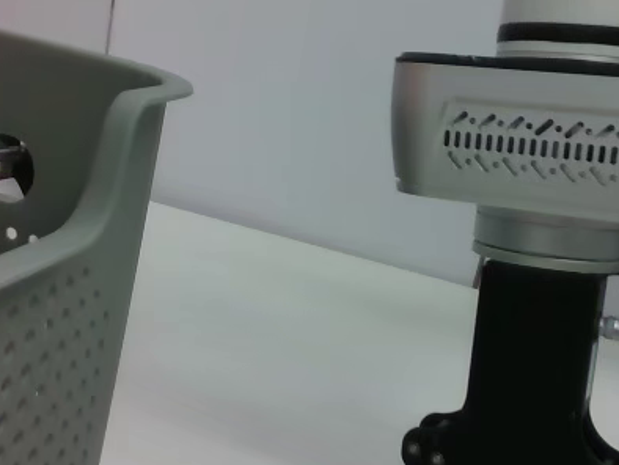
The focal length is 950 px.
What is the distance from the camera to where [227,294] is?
69.4 centimetres

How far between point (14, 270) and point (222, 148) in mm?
669

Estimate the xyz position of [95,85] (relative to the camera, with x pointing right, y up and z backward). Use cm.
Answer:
(-7.6, 5.2, -34.5)

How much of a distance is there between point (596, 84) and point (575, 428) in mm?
114

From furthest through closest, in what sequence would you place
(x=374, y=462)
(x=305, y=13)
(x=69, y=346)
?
(x=305, y=13) → (x=374, y=462) → (x=69, y=346)

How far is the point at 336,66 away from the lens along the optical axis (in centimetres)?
84.3

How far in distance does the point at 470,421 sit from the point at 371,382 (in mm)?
262

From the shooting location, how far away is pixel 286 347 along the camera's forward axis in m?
0.620

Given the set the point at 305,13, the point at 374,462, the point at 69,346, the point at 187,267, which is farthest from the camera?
the point at 305,13

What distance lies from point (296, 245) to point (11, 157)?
1.193 feet

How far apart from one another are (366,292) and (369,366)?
149 millimetres

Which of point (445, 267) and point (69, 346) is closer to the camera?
point (69, 346)

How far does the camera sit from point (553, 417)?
319 mm

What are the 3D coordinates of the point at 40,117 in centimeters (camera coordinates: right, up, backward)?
(-9.9, 4.2, -35.6)

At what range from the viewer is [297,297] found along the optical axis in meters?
0.719

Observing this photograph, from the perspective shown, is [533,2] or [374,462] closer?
[533,2]

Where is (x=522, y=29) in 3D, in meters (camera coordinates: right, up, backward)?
(0.069, 0.066, -0.314)

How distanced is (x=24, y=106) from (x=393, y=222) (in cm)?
53.2

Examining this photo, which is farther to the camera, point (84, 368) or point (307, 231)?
point (307, 231)

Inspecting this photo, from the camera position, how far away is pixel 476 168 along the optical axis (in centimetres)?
30.4

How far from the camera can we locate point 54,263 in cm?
23.9

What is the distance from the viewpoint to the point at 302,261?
0.810 m

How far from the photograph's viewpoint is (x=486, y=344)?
32.8 cm
